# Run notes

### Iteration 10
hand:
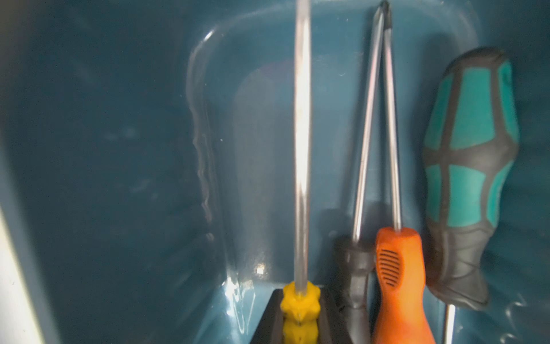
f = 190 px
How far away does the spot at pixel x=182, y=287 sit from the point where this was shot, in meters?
0.091
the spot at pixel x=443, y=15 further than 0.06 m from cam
yep
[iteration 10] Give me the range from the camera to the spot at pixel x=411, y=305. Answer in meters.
0.091

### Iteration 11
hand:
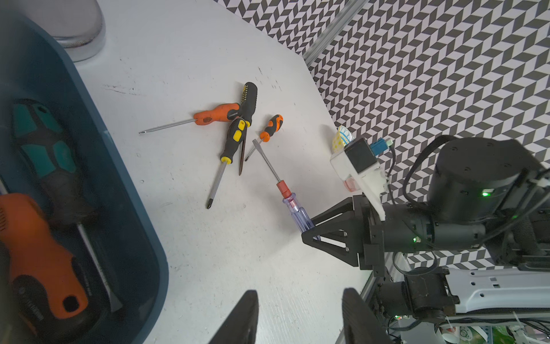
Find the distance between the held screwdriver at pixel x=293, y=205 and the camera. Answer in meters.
0.274

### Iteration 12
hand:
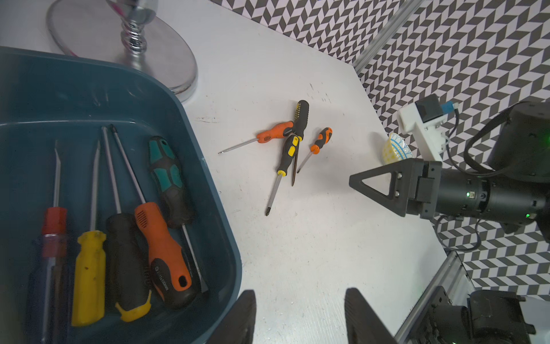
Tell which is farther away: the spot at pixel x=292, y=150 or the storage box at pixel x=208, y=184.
spot at pixel x=292, y=150
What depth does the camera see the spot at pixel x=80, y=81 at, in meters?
0.176
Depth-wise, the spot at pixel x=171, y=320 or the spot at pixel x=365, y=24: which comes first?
spot at pixel x=171, y=320
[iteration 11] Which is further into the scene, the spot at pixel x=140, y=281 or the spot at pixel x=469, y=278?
spot at pixel x=469, y=278

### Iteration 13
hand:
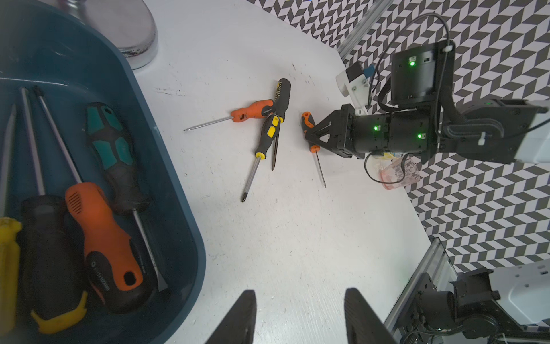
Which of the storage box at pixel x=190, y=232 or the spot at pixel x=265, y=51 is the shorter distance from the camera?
storage box at pixel x=190, y=232
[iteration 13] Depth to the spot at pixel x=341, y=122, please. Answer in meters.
0.298
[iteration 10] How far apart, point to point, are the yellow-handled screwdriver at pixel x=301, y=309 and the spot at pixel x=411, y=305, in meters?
0.057

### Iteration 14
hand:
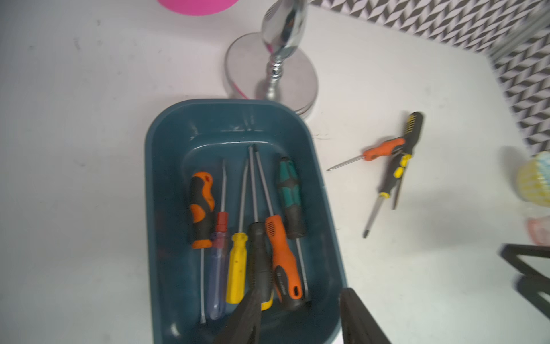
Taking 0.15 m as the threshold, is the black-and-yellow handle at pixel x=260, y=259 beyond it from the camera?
yep
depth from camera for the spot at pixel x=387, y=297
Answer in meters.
0.271

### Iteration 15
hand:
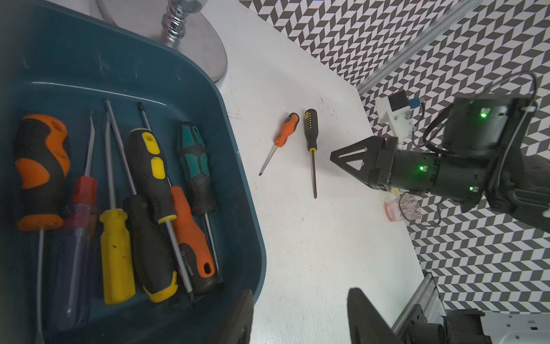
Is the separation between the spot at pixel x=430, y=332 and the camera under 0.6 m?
yep
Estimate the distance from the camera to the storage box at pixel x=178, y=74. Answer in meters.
0.204
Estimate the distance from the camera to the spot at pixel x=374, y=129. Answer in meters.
0.817
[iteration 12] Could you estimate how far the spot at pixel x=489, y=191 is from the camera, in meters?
0.212
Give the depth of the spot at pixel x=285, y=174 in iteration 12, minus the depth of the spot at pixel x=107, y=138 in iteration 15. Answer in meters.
0.152
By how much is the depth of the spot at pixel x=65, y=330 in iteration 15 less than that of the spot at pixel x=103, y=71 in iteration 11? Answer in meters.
0.100
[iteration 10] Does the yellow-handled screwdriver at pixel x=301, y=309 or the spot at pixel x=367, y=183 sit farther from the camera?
spot at pixel x=367, y=183
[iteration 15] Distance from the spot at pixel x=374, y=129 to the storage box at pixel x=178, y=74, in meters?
0.783
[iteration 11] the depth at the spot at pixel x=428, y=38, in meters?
0.571
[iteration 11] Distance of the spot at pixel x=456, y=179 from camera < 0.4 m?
yep
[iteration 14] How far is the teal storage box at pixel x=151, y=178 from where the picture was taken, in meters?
0.163
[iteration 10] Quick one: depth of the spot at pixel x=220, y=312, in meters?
0.117
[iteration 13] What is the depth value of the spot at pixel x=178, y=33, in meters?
0.303
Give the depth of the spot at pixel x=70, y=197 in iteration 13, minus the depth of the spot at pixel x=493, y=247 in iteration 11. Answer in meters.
-0.053
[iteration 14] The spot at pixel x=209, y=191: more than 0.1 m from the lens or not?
yep
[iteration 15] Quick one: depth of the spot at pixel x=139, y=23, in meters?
0.230
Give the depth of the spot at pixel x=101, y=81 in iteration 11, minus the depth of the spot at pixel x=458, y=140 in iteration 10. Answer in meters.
0.143
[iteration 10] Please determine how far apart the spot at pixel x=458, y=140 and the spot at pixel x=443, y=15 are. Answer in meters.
0.054
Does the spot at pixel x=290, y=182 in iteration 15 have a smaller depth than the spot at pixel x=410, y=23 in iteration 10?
nope
